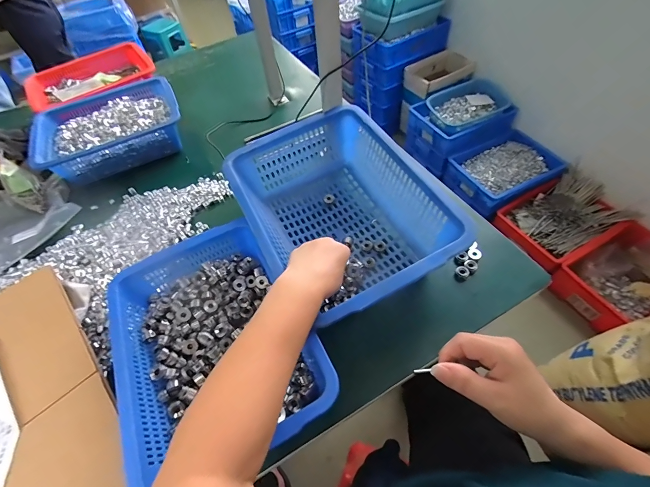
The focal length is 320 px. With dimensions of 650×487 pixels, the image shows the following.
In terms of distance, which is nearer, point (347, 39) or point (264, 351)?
point (264, 351)

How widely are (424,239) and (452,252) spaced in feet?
0.324

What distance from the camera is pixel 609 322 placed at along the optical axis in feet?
3.553

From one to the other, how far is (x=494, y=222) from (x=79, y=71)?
1593mm

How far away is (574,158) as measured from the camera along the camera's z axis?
138.3 centimetres

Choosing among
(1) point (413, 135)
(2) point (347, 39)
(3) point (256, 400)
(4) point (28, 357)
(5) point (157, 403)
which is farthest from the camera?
(2) point (347, 39)

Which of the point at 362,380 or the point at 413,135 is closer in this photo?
the point at 362,380

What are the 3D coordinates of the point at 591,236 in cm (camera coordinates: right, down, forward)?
(98.8, -2.6, 117.9)

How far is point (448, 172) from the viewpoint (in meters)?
1.528

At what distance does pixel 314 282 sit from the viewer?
0.364 m

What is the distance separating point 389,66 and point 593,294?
145.8 cm

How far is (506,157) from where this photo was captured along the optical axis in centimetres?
150.9

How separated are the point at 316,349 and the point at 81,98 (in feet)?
2.914

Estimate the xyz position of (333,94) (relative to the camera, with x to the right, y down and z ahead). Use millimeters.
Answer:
(16, -275, 585)

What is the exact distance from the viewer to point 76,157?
684 mm

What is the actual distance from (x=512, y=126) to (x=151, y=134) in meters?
1.673

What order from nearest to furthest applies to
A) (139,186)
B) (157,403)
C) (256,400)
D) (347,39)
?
(256,400), (157,403), (139,186), (347,39)

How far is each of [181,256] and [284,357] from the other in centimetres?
28.3

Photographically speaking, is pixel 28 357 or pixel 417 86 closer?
pixel 28 357

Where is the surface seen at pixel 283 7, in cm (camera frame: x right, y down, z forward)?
(-25.3, -143.9, 193.8)

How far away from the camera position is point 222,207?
66.9 cm

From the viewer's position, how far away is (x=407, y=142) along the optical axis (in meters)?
1.729

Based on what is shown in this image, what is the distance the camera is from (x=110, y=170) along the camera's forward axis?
2.389 ft
